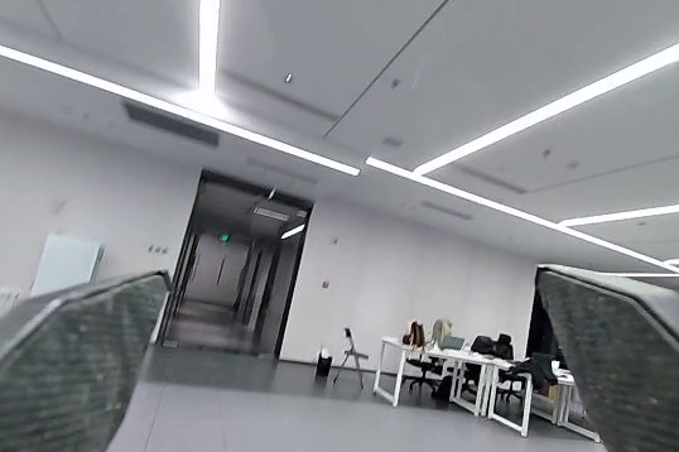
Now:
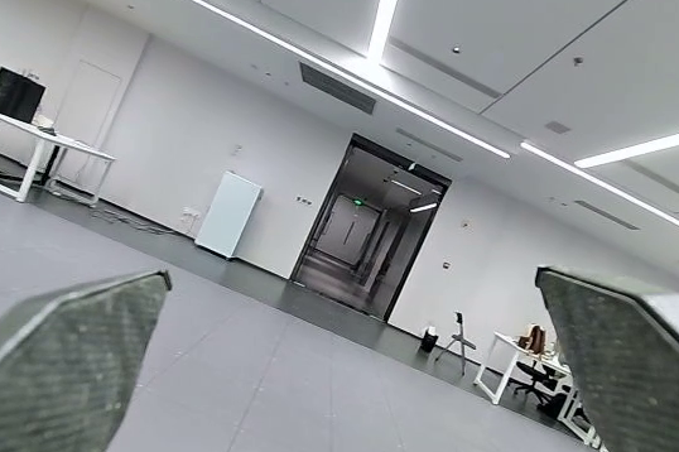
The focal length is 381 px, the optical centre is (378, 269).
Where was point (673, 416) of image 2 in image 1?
on the gripper
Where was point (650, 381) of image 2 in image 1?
on the gripper
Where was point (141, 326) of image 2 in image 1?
on the gripper
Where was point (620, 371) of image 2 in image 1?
on the gripper
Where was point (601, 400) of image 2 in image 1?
on the gripper
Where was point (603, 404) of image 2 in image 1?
on the gripper
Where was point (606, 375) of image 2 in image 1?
on the gripper
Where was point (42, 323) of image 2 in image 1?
on the gripper
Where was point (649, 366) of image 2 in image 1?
on the gripper
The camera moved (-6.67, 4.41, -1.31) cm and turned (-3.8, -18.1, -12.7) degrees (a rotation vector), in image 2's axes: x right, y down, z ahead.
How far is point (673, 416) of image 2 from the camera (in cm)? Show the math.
In image 1: it moves with the camera, so can't triangulate
Depth by eye ≈ 5.6 cm
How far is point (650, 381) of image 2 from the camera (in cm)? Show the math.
In image 1: it moves with the camera, so can't triangulate
Depth by eye ≈ 6.0 cm
